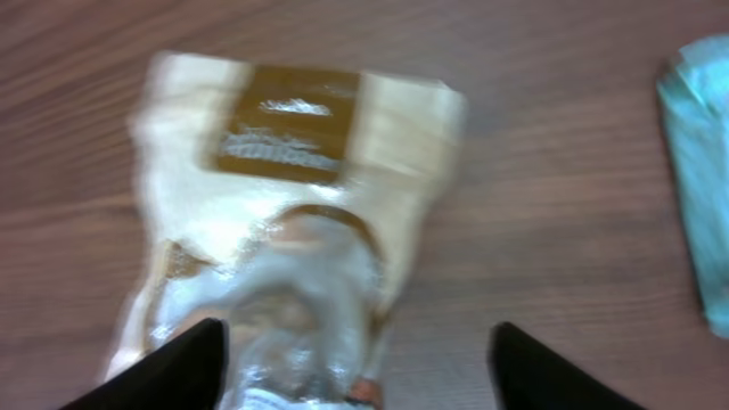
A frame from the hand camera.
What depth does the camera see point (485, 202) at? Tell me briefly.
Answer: Approximately 18.5 cm.
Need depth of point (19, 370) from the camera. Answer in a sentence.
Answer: I'd estimate 21.3 cm.
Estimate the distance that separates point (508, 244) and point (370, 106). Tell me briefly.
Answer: About 9.8 cm.
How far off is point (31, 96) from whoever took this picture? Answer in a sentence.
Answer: It's 20.4 cm away.
